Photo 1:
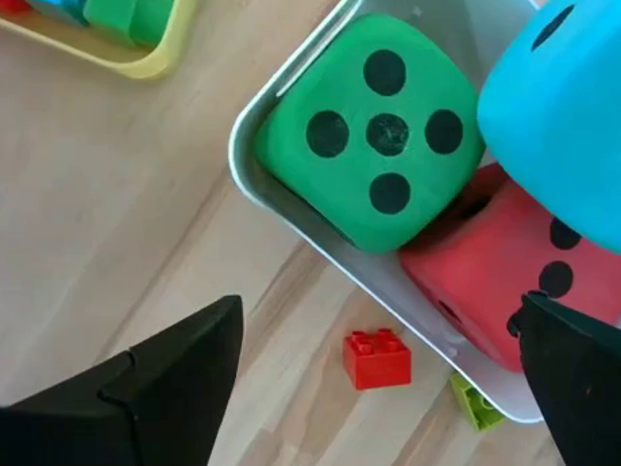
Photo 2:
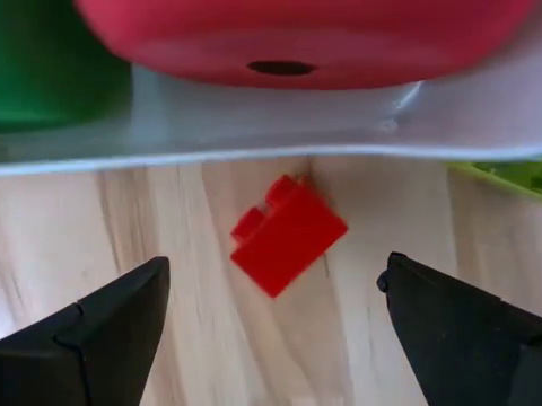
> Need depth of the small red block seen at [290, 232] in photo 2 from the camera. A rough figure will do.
4 inches.
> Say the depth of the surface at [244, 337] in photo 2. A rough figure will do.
6 inches.
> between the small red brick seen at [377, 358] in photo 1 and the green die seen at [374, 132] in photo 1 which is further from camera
The small red brick.
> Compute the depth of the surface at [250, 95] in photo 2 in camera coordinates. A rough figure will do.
5 inches.
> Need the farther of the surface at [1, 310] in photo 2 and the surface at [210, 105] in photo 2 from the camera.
The surface at [1, 310] in photo 2.
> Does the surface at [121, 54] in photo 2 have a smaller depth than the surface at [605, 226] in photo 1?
Yep.
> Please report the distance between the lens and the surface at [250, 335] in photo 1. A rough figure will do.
10 inches.
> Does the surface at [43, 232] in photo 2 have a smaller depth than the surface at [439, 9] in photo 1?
Yep.
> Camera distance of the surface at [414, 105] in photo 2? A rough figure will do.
5 inches.
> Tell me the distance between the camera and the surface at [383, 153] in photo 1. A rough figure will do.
7 inches.
